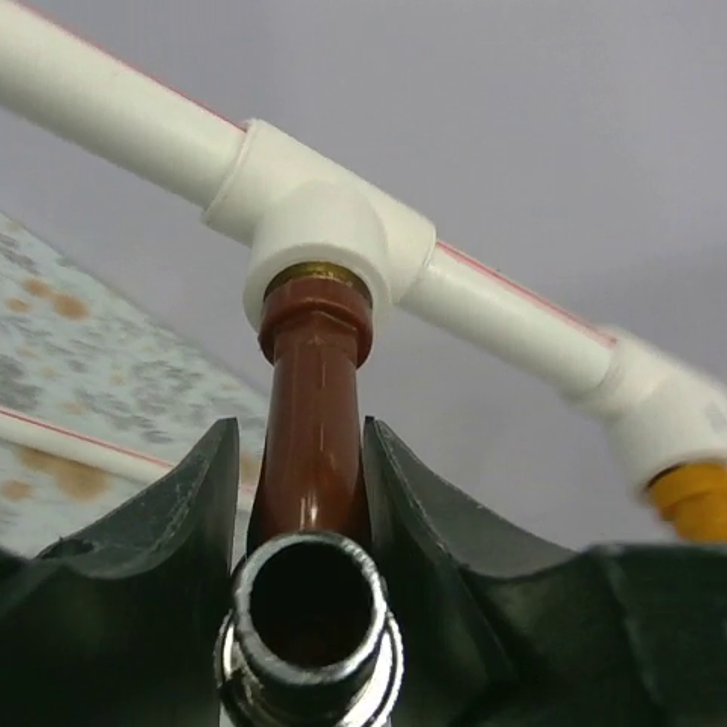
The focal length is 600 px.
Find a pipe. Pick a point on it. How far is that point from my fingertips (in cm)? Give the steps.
Where the fingertips would meet: pixel (302, 435), depth ≈ 14.9 cm
Pipe: pixel (459, 294), depth ≈ 18.6 cm
Forward = object depth - fingertip depth = 18.6 - 14.9 = 3.7 cm
Right of the fingertips ≈ 4.9 cm
Down from the fingertips ≈ -4.0 cm
Straight-line distance = √(forward² + right² + down²) = √(3.7² + 4.9² + (-4.0)²) = 7.3 cm
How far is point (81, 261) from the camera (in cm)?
70.0
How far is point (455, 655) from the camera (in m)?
0.064
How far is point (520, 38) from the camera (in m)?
0.483
